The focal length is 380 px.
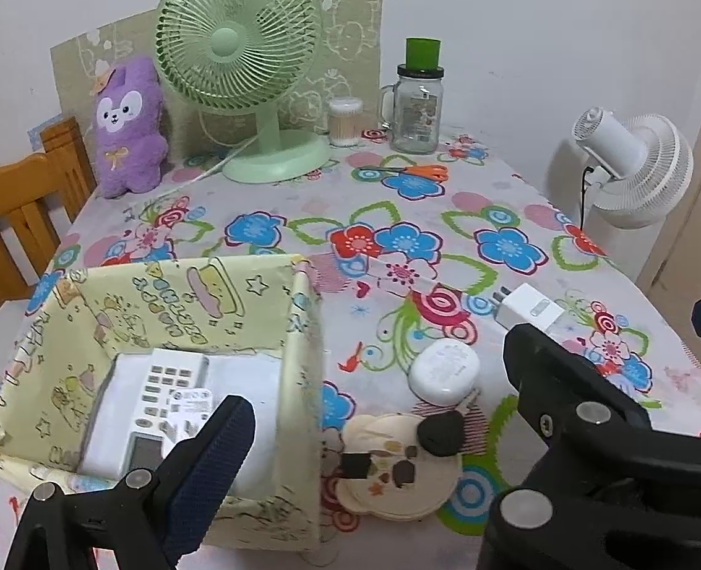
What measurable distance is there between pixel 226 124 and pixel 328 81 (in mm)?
195

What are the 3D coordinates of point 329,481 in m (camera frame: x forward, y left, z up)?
(0.218, 0.016, -0.124)

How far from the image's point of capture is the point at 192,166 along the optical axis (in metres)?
0.591

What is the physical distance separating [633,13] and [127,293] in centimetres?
107.7

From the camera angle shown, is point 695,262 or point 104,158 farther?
point 695,262

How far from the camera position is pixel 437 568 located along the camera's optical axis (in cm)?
17.1

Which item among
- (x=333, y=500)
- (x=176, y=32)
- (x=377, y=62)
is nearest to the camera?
(x=333, y=500)

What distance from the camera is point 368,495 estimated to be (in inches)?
7.95

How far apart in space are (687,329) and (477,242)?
1.185 m

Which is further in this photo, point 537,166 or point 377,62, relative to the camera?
point 537,166

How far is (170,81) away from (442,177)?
39.8cm

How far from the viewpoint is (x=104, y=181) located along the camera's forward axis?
20.08 inches

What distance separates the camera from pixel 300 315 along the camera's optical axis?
19.5cm

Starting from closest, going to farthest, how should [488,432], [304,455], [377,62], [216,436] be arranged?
[216,436] → [304,455] → [488,432] → [377,62]

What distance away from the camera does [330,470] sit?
0.225m

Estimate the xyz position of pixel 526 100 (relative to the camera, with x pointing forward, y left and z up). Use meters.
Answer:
(0.685, -0.367, 0.403)

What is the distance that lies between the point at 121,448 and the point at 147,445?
41mm

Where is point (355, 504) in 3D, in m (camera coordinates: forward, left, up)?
(0.199, 0.000, -0.129)

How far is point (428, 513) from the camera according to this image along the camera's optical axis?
0.193 m

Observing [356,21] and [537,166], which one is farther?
[537,166]

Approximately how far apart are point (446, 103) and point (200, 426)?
2.305ft

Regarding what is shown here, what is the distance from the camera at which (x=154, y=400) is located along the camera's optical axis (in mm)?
233

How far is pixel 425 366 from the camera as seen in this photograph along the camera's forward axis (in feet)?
0.849
